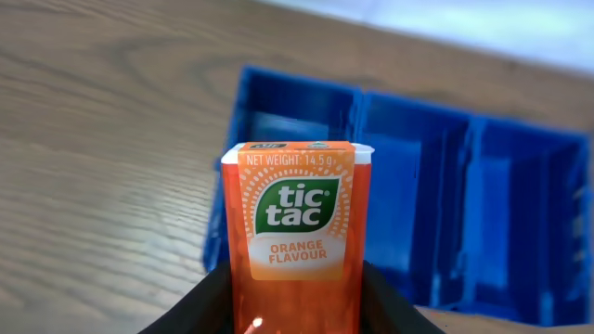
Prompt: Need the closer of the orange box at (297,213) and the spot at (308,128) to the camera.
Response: the orange box at (297,213)

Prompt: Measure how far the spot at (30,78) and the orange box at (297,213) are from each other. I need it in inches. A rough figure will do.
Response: 14 inches

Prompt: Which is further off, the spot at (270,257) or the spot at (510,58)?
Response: the spot at (510,58)

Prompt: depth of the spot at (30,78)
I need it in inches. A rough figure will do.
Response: 12 inches

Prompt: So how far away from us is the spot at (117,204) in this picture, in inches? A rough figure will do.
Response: 11 inches

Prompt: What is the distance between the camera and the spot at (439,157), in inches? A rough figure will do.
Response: 11 inches

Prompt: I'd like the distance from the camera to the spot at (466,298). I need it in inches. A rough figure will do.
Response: 9 inches

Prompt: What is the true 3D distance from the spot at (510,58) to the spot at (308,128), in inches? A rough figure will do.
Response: 10 inches

